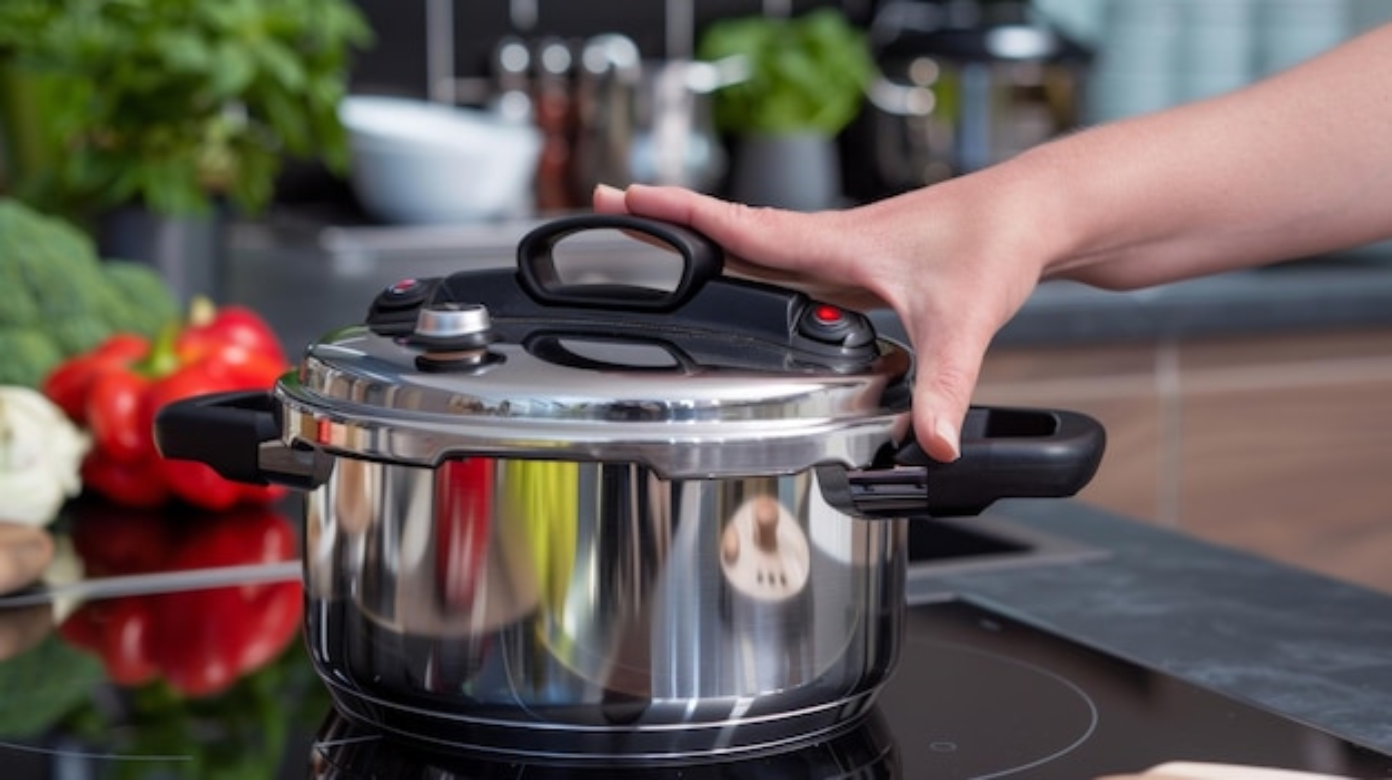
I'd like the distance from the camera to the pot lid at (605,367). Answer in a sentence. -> That's 1.26 m.
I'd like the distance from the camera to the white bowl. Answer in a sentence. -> That's 3.06 m.
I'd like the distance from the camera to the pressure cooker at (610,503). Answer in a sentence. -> That's 1.24 m.
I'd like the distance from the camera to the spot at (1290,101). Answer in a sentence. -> That's 1.51 m.
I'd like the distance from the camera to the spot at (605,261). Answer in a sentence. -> That's 2.97 m.
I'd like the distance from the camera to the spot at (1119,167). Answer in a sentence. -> That's 1.47 m.
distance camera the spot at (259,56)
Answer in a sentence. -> Its depth is about 2.48 m.
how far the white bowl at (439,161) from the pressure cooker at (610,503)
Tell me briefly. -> Around 1.84 m, point to point.
